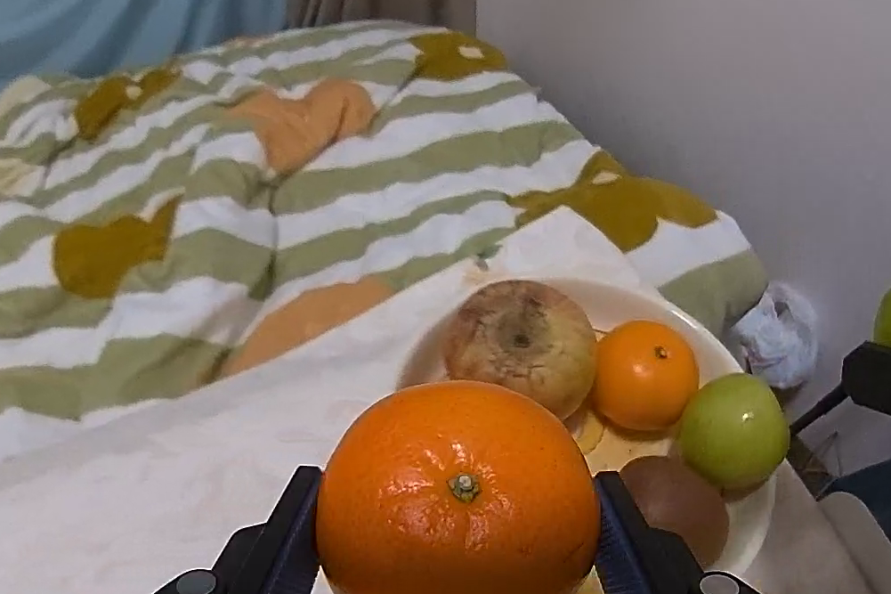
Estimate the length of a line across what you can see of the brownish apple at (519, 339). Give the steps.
Physical size ≈ 6.9 cm
Edges: (453, 315), (596, 367)
Size in the image = sqrt((596 - 453)^2 + (367 - 315)^2) = 152 px
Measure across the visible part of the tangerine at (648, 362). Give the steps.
Physical size ≈ 5.7 cm
Edges: (638, 434), (654, 321)
Size in the image = sqrt((654 - 638)^2 + (434 - 321)^2) = 114 px
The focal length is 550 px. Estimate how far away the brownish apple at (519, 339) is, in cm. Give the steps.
Distance = focal length * physical size / size in the image = 550 * 6.9 / 152 = 25.0 cm
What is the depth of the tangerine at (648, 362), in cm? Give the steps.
Distance = focal length * physical size / size in the image = 550 * 5.7 / 114 = 27.5 cm
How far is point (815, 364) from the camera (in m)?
0.704
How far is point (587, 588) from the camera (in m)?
0.225
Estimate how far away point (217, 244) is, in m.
0.526
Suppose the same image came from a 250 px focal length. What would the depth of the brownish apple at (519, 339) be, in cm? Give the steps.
Distance = focal length * physical size / size in the image = 250 * 6.9 / 152 = 11.3 cm
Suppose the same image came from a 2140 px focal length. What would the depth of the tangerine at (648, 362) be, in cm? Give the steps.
Distance = focal length * physical size / size in the image = 2140 * 5.7 / 114 = 107.0 cm
